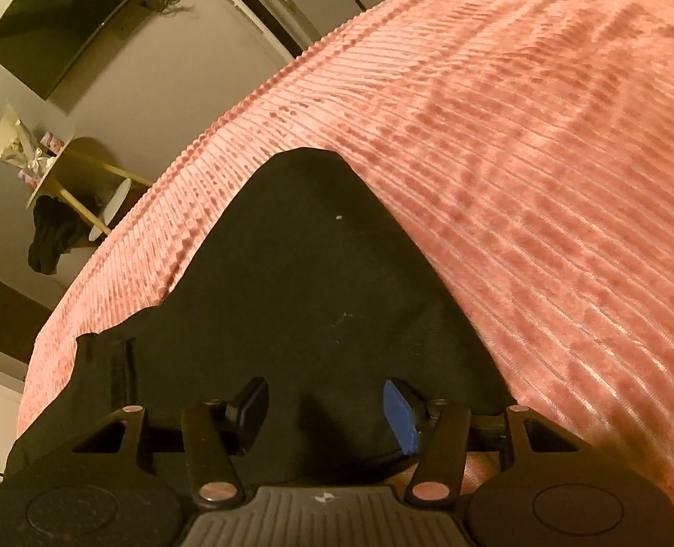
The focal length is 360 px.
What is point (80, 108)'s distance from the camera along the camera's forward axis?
1.36 metres

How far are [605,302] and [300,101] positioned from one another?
35.0 cm

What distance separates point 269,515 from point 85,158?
2.03 m

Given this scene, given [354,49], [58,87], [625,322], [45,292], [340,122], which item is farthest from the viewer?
[45,292]

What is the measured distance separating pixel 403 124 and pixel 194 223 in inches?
9.48

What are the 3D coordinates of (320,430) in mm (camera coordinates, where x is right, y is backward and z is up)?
(-7, -160, -75)

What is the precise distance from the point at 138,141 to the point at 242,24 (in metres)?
0.82

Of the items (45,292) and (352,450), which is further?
(45,292)

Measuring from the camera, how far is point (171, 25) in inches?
50.21

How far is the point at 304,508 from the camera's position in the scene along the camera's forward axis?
1.96 inches

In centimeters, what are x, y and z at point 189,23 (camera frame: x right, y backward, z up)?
(-68.7, -129.9, 121.8)

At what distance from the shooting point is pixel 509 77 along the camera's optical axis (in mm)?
225

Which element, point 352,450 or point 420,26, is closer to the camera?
point 352,450

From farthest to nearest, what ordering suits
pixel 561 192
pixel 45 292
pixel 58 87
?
pixel 45 292 → pixel 58 87 → pixel 561 192

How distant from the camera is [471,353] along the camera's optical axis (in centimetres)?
14.7

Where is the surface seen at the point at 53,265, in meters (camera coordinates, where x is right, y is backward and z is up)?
(-1.526, -1.495, 0.078)

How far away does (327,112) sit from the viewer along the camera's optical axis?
0.33 m

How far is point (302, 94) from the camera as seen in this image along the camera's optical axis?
385 mm

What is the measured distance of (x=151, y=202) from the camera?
1.618ft

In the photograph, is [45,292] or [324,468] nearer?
[324,468]

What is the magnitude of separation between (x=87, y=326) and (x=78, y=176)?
1.63 meters

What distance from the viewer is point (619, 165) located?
0.505 feet

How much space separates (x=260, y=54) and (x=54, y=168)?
1207 millimetres
